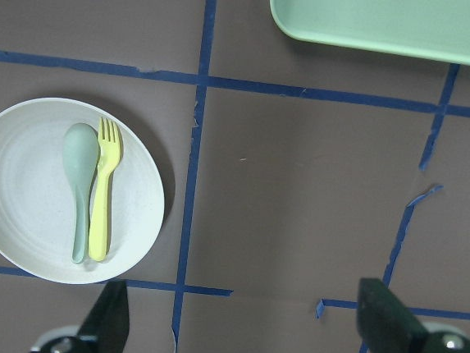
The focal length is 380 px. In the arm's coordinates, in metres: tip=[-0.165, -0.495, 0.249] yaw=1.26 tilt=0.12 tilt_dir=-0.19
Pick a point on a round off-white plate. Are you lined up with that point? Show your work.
Round off-white plate: pixel (20, 197)
Going straight down, the gripper lands at: (226, 154)
Gap right in the image ~ -0.220 m
Gap up in the image ~ -0.041 m
Image right, in the arm's axes = (cos(yaw), sin(yaw)) = (cos(1.26), sin(1.26)) = (0.306, 0.952)
Image up, in the arm's axes = (-sin(yaw), cos(yaw)) = (-0.952, 0.306)
Move = gap right * image right + gap up * image up = -0.220 * (0.306, 0.952) + (-0.041) * (-0.952, 0.306) = (-0.028, -0.222) m
Target = tip + move = (-0.165, -0.495) + (-0.028, -0.222) = (-0.193, -0.717) m
Distance to move = sqrt((-0.028)**2 + (-0.222)**2) = 0.224 m
Lined up (within 0.02 m)? 0.224 >= 0.02, so no
